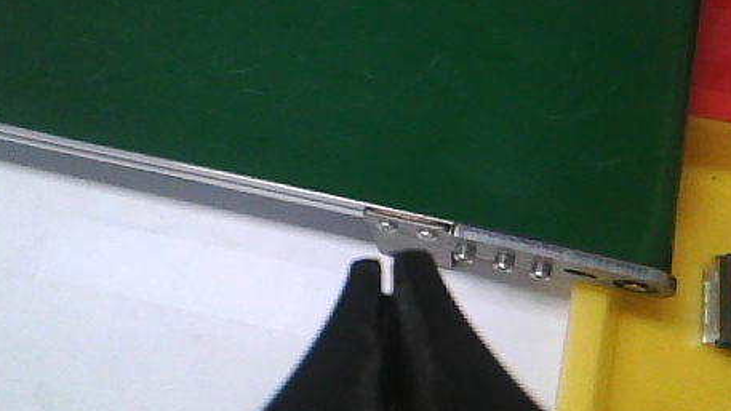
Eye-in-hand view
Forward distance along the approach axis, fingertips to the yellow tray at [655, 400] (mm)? 156 millimeters.
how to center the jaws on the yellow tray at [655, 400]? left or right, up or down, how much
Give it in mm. About 106 millimeters to the right and 153 millimeters down.
